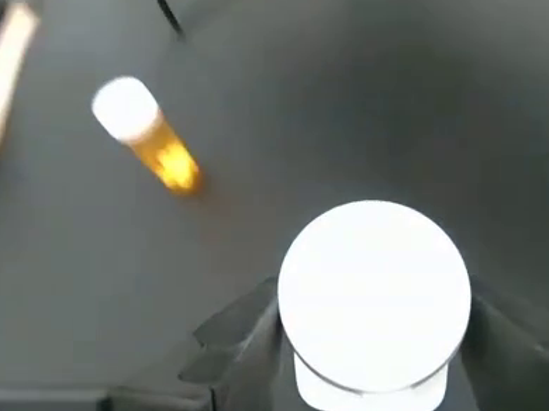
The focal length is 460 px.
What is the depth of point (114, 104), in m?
0.213
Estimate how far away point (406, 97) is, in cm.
26.2
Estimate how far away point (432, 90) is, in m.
0.261
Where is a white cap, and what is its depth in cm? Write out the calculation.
Location: (125, 106)
Opposite edges: (105, 126), (147, 88)
Size in the image = sqrt((147 - 105)^2 + (126 - 88)^2) = 57 px
True size: about 2.6 cm
Depth = focal length * true size / size in the image = 460 * 2.6 / 57 = 21.0 cm
